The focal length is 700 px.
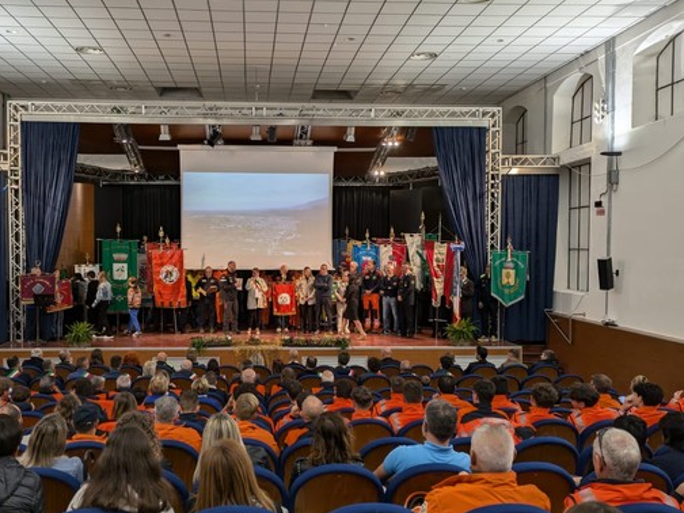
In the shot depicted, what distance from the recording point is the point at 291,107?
14.0 meters

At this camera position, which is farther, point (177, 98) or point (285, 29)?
point (177, 98)

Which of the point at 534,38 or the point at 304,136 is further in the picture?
the point at 304,136

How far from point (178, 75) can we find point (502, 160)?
724 cm

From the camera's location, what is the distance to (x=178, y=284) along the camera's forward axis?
1498 centimetres

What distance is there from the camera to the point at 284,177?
54.0 ft

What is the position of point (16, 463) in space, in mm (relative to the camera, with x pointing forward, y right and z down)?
(3045, -1457, 928)

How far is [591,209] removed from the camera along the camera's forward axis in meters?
13.6

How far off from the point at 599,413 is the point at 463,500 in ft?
10.7

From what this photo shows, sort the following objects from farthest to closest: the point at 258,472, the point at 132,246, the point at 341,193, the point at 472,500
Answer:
the point at 341,193
the point at 132,246
the point at 258,472
the point at 472,500

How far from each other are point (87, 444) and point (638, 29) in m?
11.3

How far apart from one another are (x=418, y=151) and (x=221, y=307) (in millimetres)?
7220

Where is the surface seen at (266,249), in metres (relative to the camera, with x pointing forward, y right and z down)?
(16.33, -1.77, -0.18)

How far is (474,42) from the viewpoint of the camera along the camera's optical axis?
12.8 m

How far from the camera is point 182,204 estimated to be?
52.2ft

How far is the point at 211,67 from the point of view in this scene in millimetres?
14579

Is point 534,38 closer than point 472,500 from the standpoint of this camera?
No

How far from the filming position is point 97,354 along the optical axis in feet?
30.6

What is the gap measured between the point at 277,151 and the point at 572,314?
736 cm

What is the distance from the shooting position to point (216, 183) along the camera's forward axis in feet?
53.2

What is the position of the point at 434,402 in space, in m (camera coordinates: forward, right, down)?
(3.94, 0.52, 0.81)

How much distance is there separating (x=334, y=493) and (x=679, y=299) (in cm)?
893

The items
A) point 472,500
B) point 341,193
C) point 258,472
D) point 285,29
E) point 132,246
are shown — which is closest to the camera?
point 472,500
